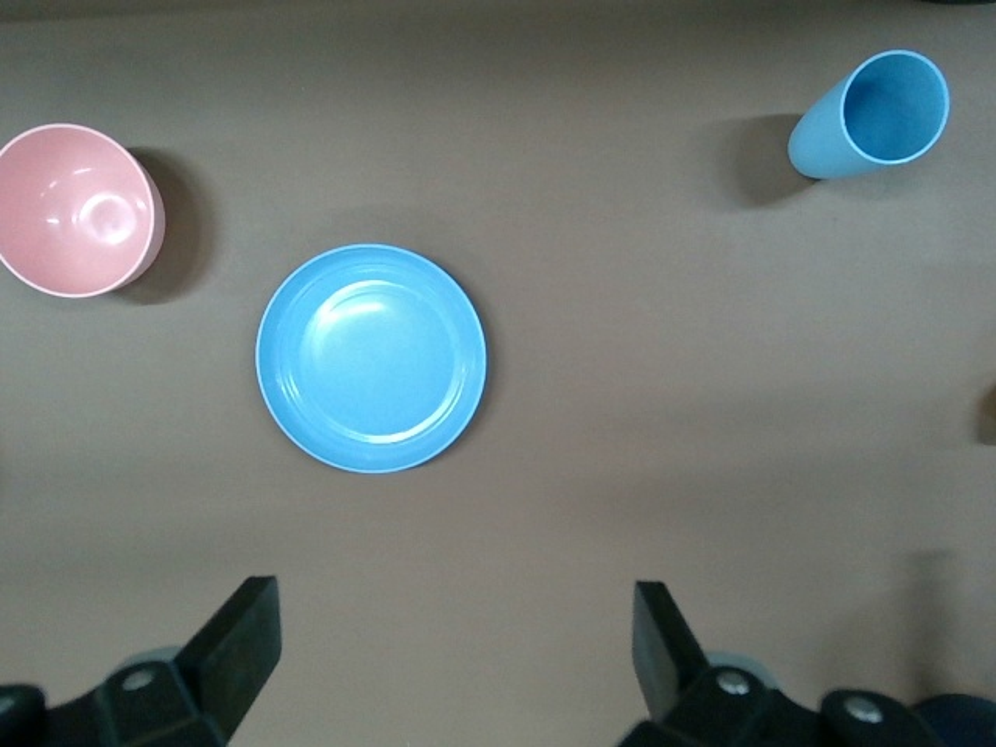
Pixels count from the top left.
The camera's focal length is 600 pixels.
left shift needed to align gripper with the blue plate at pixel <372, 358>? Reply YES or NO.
YES
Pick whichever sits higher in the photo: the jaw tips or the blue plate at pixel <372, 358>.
The blue plate at pixel <372, 358> is higher in the photo.
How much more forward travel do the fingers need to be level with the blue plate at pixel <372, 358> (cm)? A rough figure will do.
38cm in the pointing direction.
